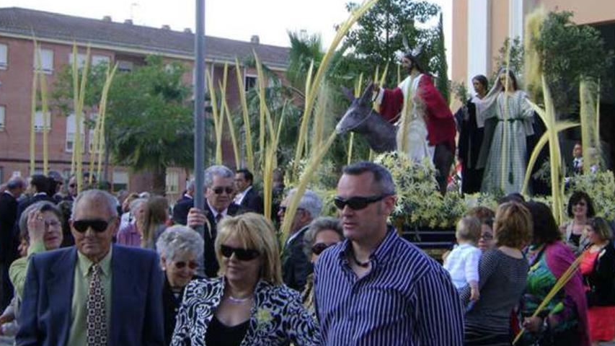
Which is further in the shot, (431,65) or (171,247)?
(431,65)

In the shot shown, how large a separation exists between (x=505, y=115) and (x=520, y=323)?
19.7ft

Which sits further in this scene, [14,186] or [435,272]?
[14,186]

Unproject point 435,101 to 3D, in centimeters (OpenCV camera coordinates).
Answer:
(140, -78, 1149)

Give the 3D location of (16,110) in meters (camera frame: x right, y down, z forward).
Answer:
(-15.19, -3.26, 54.87)

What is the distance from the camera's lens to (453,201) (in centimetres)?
1053

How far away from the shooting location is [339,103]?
19360mm

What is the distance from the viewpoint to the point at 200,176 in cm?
604

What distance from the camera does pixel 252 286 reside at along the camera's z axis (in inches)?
185

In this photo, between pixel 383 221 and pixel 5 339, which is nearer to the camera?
pixel 383 221

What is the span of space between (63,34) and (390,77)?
119 ft

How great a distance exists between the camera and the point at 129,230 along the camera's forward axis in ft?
31.2

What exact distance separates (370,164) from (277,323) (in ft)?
2.82

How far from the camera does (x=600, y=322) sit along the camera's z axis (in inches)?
413

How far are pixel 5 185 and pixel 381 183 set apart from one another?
9975 millimetres

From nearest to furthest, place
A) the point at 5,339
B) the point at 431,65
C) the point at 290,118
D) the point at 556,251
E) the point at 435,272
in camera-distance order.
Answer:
the point at 435,272 < the point at 556,251 < the point at 5,339 < the point at 431,65 < the point at 290,118

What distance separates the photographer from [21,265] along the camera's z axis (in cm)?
625

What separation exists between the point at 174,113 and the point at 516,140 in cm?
3630

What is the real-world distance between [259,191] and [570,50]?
389 inches

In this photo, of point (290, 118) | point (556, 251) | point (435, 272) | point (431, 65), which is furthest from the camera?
point (290, 118)

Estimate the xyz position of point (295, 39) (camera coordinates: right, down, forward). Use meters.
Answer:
(-0.32, -3.68, 28.86)

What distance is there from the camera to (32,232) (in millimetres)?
6327

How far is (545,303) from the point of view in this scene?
7.16 m
